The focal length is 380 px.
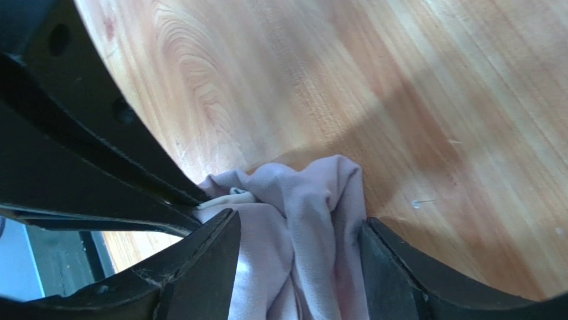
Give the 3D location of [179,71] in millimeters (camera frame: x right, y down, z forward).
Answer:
(-61, -52, 230)

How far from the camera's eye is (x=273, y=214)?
158 mm

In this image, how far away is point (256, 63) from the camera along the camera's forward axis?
18.8 centimetres

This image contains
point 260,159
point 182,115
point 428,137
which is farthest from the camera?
point 182,115

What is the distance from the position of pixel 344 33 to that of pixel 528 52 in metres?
0.07

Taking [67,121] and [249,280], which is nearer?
[67,121]

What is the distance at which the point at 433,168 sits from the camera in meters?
0.13

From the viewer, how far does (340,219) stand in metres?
0.15

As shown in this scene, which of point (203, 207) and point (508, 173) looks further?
point (203, 207)

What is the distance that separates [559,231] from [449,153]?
4.0 centimetres

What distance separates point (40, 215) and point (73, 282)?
0.827 feet

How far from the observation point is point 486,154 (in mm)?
121

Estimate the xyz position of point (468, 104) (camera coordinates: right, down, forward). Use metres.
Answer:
(0.061, -0.018, 0.125)

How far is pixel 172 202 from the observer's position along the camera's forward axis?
0.15m

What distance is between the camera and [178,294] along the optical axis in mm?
82

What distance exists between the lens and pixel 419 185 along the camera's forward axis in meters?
0.14

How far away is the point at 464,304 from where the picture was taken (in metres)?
0.06

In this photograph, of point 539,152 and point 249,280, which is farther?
point 249,280

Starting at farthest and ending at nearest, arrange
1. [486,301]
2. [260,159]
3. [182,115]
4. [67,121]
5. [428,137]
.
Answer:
[182,115], [260,159], [428,137], [67,121], [486,301]

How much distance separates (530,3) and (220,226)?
11.8 centimetres

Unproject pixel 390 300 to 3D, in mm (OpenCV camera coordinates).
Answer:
(27, 35, 94)

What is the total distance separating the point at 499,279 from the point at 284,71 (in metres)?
0.12

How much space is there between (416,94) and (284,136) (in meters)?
0.06
